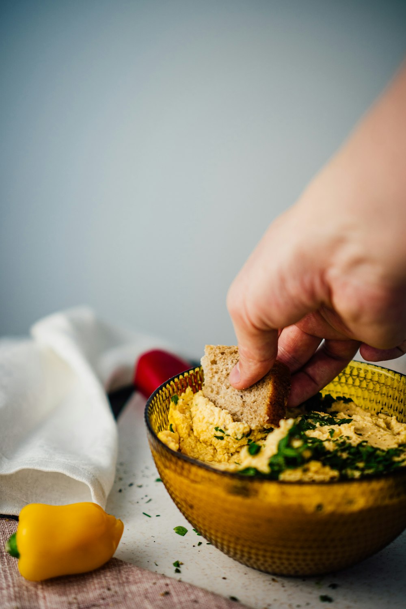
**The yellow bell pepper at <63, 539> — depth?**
384 mm.

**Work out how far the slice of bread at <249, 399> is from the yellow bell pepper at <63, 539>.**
133 mm.

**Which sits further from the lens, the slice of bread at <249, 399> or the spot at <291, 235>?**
The slice of bread at <249, 399>.

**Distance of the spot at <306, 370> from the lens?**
460 mm.

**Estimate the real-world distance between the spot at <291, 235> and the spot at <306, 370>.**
146 mm.

